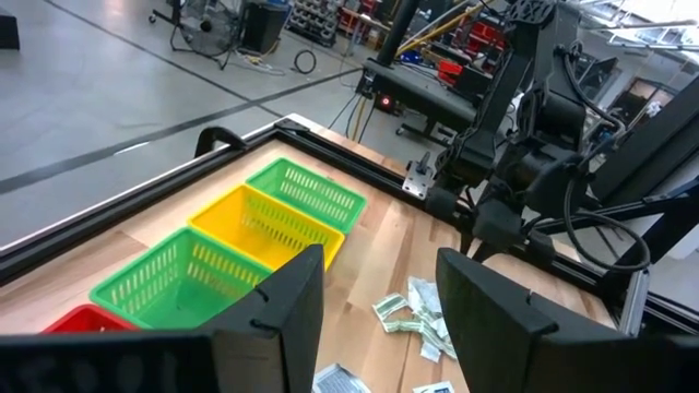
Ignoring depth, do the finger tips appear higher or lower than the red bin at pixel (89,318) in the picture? higher
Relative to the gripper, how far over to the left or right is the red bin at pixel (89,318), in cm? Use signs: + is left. 20.3
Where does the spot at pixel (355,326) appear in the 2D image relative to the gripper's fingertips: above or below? below
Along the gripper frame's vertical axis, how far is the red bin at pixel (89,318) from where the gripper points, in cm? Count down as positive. 11.3
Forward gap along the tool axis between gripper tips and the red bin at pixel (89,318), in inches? 4.4
